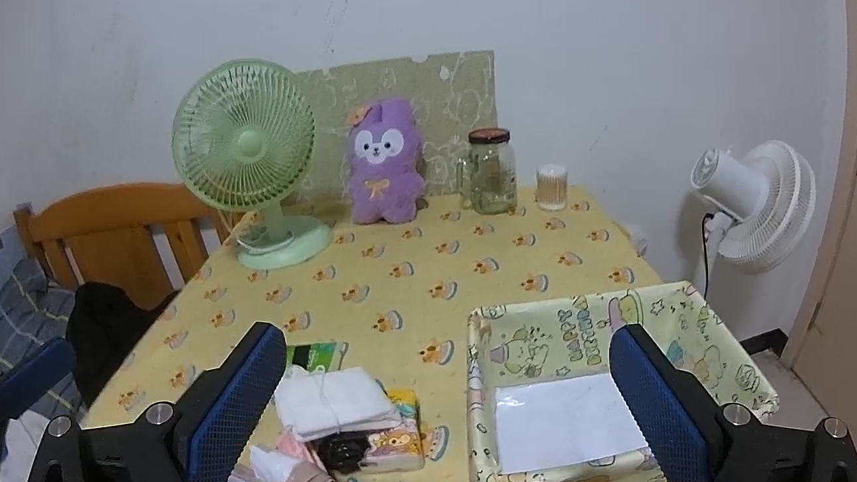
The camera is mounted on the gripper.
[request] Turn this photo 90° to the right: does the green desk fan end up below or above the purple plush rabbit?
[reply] Above.
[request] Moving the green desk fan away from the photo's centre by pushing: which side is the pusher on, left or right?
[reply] Right.
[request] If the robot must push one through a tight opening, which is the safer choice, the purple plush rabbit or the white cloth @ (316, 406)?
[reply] The white cloth.
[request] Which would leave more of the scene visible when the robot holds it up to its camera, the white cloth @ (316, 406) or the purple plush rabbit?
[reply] The white cloth.
